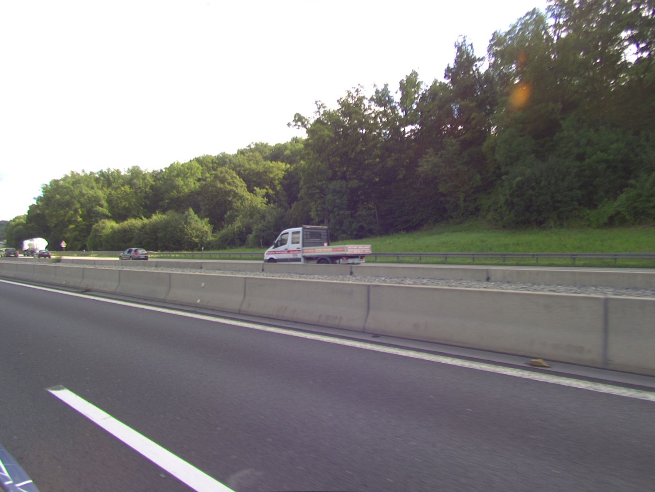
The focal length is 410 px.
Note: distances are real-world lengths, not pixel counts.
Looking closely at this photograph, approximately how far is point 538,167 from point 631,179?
7642mm

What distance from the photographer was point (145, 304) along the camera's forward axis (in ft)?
38.2

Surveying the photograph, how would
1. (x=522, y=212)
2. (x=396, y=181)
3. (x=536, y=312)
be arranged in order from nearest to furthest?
1. (x=536, y=312)
2. (x=522, y=212)
3. (x=396, y=181)

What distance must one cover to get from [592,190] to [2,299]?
43.8 meters

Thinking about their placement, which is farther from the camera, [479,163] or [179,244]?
[179,244]

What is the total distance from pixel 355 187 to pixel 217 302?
147ft

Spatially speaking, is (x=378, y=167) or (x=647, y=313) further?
(x=378, y=167)

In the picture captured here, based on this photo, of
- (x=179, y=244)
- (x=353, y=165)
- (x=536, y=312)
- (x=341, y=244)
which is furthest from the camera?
(x=179, y=244)

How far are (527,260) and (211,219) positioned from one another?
199ft

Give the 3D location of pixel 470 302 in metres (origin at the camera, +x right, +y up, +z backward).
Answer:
(2.15, -0.82, -6.21)

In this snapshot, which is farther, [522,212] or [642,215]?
[522,212]

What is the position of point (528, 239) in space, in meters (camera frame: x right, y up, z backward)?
(16.75, 0.57, -34.69)

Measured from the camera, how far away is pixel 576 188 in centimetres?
3779

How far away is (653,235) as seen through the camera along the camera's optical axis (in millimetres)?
30419

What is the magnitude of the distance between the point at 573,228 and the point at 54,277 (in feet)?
131

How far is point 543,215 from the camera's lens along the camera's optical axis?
39.2 metres

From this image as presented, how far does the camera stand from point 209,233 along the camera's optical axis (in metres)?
69.3

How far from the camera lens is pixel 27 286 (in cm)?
1814

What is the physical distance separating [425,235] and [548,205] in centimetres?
1334

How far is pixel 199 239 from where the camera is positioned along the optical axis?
68.5m

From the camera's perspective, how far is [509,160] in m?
43.0

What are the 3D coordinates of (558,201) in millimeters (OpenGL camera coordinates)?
(21120, 3912, -38046)

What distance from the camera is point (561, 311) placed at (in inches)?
214
